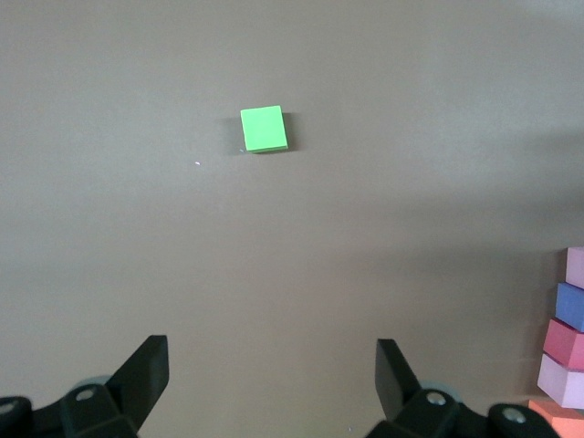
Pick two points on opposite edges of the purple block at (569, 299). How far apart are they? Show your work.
Actual size ~ 6.8 cm
Edges: (569, 284), (569, 325)
Size in pixels = 325 - 284 = 41 px
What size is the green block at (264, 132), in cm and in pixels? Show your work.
Actual size ~ 6.2 cm
Edges: (261, 108), (267, 150)
Size in pixels = sqrt((267 - 261)**2 + (150 - 108)**2) = 42 px
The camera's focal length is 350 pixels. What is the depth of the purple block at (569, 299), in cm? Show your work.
Depth = focal length * actual size / size in pixels = 350 * 6.8 / 41 = 58.0 cm
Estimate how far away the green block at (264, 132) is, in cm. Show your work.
Depth = focal length * actual size / size in pixels = 350 * 6.2 / 42 = 51.7 cm
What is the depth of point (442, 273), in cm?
60.8
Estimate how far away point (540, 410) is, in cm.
62.3
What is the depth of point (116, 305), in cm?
62.2
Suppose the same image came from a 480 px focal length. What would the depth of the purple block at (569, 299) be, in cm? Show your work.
Depth = focal length * actual size / size in pixels = 480 * 6.8 / 41 = 79.6 cm
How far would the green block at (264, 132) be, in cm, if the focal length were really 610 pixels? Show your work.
Depth = focal length * actual size / size in pixels = 610 * 6.2 / 42 = 90.0 cm
